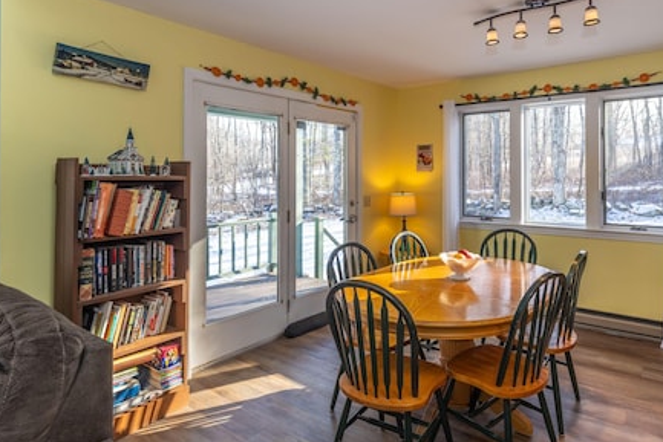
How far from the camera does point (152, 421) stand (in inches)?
104

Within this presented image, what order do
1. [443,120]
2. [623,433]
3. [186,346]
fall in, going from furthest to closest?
[443,120] > [186,346] > [623,433]

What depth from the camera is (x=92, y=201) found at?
7.79ft

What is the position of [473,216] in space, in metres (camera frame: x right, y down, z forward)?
(1.55, -0.05, 4.46)

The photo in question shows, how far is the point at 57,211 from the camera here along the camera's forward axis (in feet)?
8.30

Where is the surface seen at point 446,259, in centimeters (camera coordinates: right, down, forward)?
(74, 24, 265)

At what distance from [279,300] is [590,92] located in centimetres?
332

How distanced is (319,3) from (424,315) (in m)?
1.92

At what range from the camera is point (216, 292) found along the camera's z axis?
3.46 metres

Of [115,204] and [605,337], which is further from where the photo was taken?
[605,337]

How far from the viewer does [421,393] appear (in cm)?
187

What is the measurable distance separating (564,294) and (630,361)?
1.65 m

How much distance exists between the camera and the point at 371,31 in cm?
299

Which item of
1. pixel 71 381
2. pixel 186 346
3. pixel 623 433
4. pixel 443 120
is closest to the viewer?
pixel 71 381

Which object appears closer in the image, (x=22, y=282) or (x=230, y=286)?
(x=22, y=282)

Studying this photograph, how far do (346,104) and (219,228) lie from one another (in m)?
1.81

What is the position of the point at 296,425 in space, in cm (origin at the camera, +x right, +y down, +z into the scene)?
(-18, 114, 249)

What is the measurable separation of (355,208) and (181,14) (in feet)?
7.82

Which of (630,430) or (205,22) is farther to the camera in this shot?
(205,22)

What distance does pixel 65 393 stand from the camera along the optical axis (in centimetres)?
151

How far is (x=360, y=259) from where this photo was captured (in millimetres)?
3335

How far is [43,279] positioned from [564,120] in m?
4.14

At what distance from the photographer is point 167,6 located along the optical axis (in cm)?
273
